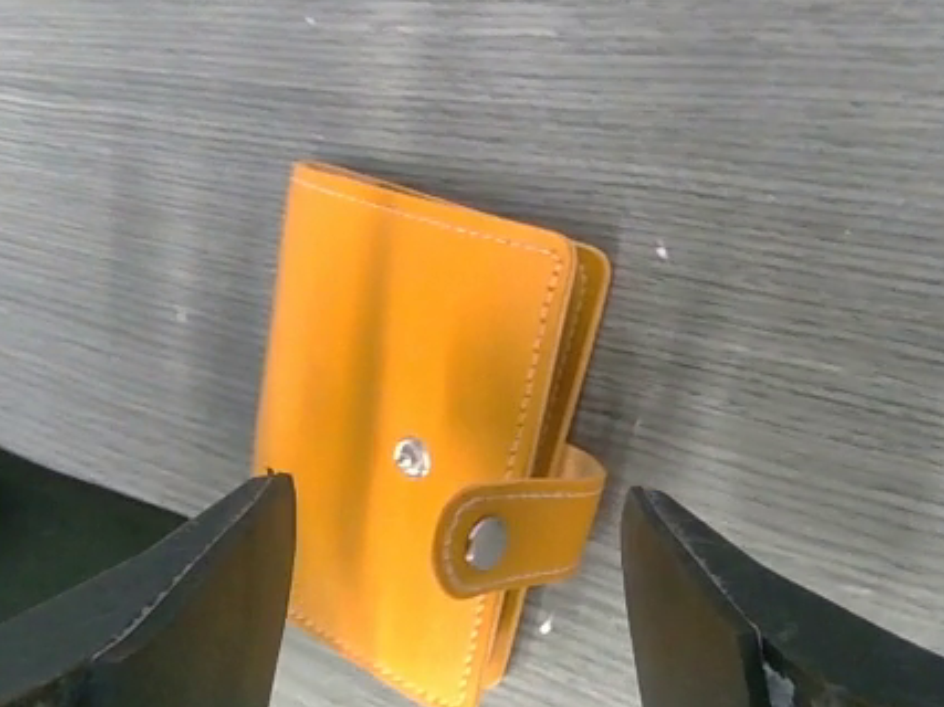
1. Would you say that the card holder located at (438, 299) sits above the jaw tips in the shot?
Yes.
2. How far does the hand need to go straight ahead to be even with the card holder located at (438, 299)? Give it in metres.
Around 0.050m.
